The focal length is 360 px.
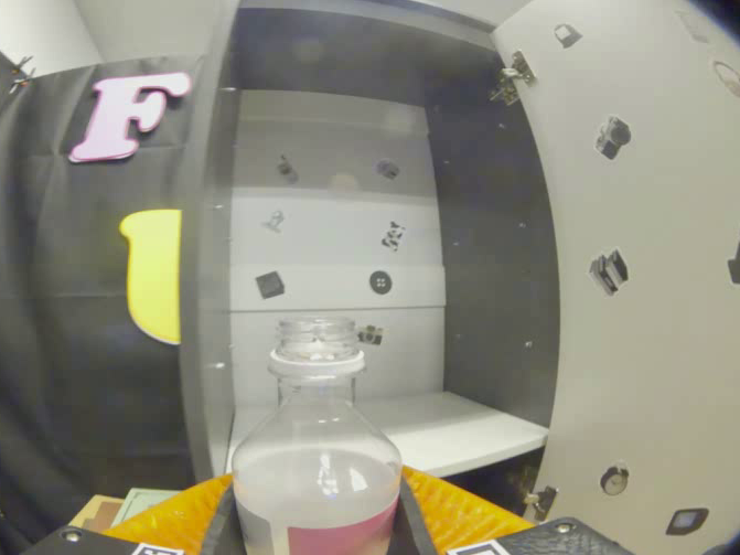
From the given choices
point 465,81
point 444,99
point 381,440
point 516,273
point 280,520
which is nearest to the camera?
point 280,520

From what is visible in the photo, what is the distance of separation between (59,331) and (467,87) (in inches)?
37.41

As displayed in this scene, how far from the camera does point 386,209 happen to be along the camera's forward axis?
61.4cm

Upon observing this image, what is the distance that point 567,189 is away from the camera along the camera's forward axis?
33.9 cm

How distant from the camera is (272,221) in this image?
0.545 meters

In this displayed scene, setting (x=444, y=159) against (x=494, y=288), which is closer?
(x=494, y=288)

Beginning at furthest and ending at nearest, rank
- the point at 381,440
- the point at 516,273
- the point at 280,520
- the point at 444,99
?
the point at 444,99
the point at 516,273
the point at 381,440
the point at 280,520

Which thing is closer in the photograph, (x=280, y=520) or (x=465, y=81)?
(x=280, y=520)

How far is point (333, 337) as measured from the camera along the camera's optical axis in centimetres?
11.2

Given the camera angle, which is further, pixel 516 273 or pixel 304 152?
pixel 304 152

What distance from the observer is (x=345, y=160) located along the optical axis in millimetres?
606

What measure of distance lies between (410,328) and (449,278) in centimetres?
11.9

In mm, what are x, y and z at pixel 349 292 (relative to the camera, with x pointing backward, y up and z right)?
(-564, -28, -33)

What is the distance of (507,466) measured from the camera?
1.302 feet

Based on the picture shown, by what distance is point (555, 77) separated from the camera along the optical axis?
0.314 meters

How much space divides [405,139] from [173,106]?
61.6 cm

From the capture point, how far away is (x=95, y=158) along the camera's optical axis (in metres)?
0.618

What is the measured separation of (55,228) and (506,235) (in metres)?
0.890

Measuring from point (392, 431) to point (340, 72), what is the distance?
0.638 metres

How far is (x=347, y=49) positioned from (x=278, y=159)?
0.820ft

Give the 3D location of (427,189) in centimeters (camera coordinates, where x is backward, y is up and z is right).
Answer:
(-64.8, 19.0, 11.3)

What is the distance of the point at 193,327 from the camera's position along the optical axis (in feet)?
0.648

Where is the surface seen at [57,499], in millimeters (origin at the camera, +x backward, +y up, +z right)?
(-400, -588, -699)
